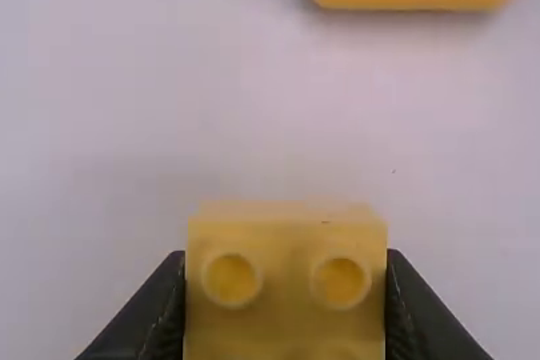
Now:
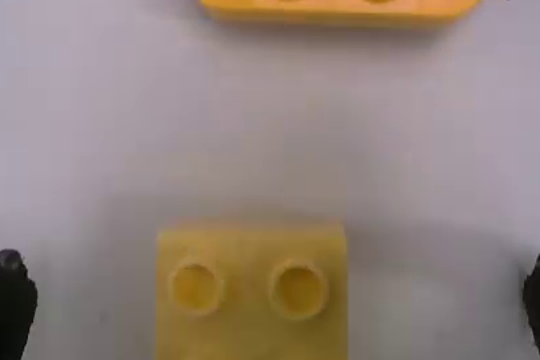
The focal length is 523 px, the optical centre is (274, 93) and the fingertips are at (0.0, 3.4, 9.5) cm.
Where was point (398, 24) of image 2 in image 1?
[463, 5]
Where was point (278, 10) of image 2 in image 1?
out of view
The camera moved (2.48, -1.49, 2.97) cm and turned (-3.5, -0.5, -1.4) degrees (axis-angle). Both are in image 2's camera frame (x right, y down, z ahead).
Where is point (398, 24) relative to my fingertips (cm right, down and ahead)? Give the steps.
Match in image 1: (463, 5)
Lens distortion: small
With the camera's turn undone = (463, 5) rotated by (3.5, 0.5, 1.4) degrees = (473, -24)
Shift in x = 473 − 398 = 75 px
Pixels from centre = 473 − 274 = 199 px
Depth = (focal length × move right − pixels from centre × move ahead) / shift = (523 × 2.48 − 199 × 2.97) / 75 = (1297.04 − 591.03) / 75 = 706.01 / 75 = 9.4 cm
Right of the camera = (x − centre x) × depth / focal length = (398 − 274) × 9.4 / 523 = 2.2 cm
Down from the camera = (y − centre y) × depth / focal length = (24 − 93) × 9.4 / 523 = -1.2 cm
Offset = (right, down, depth) − fingertips = (2.2, -1.2, 9.4) − (0.0, 3.4, 9.5) = (2.2, -4.6, -0.1) cm
If I closed now, would that point be between the fingertips? no
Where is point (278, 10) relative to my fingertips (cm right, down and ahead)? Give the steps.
Match in image 1: out of view, so can't triangulate
Estimated depth ≈ 9.0 cm
Right of the camera = (x − centre x) × depth / focal length = (278 − 274) × 9.0 / 523 = 0.1 cm
Down from the camera = (y − centre y) × depth / focal length = (10 − 93) × 9.0 / 523 = -1.4 cm
Offset = (right, down, depth) − fingertips = (0.1, -1.4, 9.0) − (0.0, 3.4, 9.5) = (0.1, -4.8, -0.5) cm
If I closed now, would that point be between the fingertips? no
